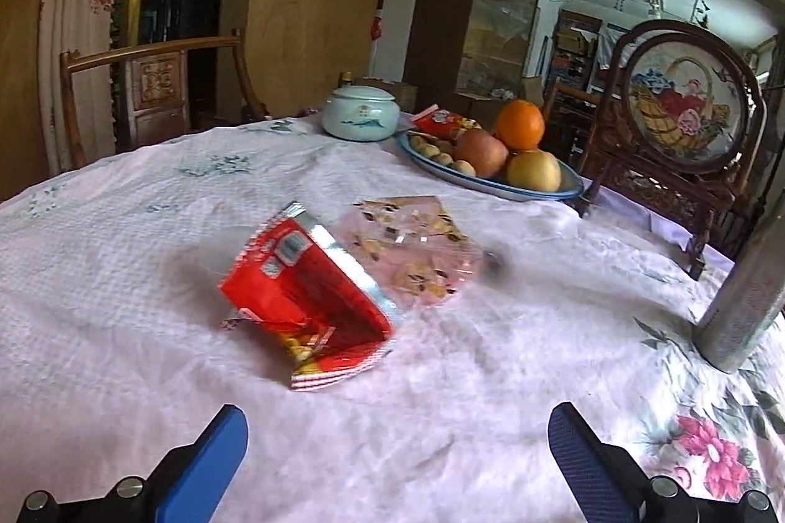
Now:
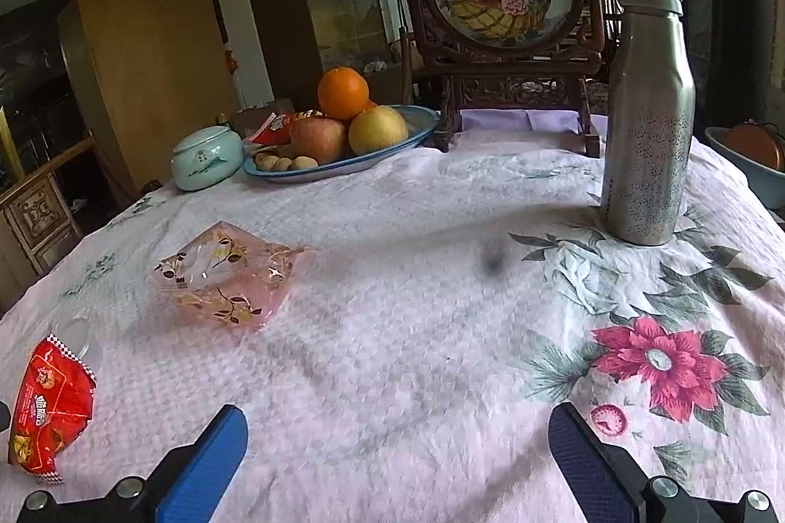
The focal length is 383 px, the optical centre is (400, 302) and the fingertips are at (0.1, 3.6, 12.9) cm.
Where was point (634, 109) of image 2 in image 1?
[757, 268]
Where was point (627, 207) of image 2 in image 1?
[719, 335]
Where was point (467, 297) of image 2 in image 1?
[603, 352]
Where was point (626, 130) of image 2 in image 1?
[745, 280]
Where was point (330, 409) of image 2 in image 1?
[497, 399]
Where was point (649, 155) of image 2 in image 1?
[752, 306]
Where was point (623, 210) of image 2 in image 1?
[714, 336]
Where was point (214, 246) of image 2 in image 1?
[433, 217]
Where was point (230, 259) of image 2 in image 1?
[448, 237]
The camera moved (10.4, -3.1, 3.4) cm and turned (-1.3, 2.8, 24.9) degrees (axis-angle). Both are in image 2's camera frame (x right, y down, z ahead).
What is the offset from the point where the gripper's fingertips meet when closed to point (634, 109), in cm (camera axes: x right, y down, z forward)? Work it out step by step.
In image 1: (757, 268)
Lens distortion: too large to triangulate
Depth ≈ 21.5 cm
Right of the camera ≈ 17.1 cm
Down from the camera ≈ -14.1 cm
Offset = (right, down, depth) − fingertips = (17.1, -14.1, 21.5) − (0.1, 3.6, 12.9) = (17.0, -17.7, 8.6) cm
Would the fingertips close on that exact spot? no
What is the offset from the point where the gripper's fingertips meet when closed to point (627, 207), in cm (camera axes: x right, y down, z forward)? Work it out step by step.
In image 1: (719, 335)
Lens distortion: too large to triangulate
Depth ≈ 25.7 cm
Right of the camera ≈ 18.0 cm
Down from the camera ≈ -7.5 cm
Offset = (right, down, depth) − fingertips = (18.0, -7.5, 25.7) − (0.1, 3.6, 12.9) = (17.9, -11.1, 12.8) cm
Would the fingertips close on that exact spot? no
